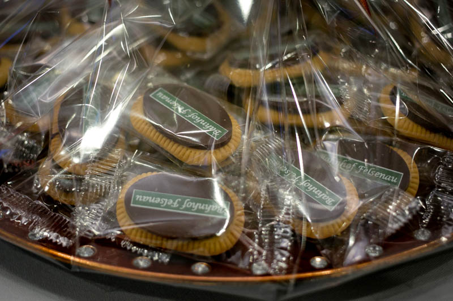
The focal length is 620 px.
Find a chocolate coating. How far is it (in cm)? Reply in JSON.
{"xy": [178, 217], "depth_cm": 30.9}
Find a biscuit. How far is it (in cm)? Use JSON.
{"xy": [179, 213], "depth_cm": 31.0}
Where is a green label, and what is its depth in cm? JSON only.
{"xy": [179, 204], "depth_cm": 31.4}
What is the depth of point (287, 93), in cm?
36.0
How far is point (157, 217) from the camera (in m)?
0.308
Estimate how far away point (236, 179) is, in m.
0.340
